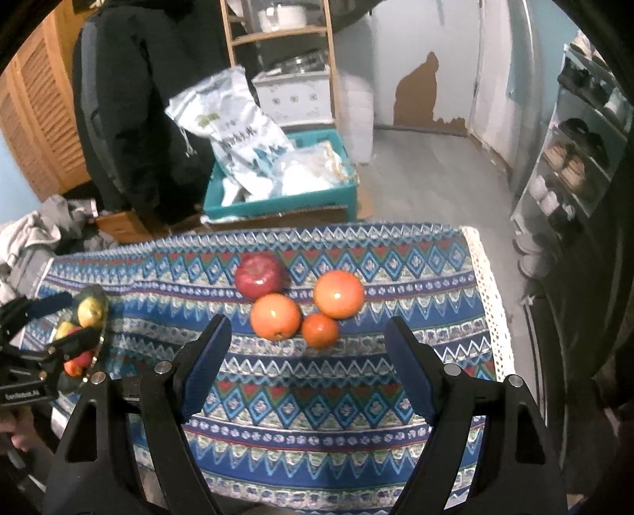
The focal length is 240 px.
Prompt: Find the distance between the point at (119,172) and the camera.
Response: 496 millimetres

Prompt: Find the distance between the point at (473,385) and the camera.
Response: 60 millimetres

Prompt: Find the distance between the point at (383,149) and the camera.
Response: 1232 millimetres

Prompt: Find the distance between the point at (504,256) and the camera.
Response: 739 millimetres

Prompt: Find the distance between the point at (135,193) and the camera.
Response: 550 millimetres

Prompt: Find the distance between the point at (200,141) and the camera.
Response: 528 millimetres

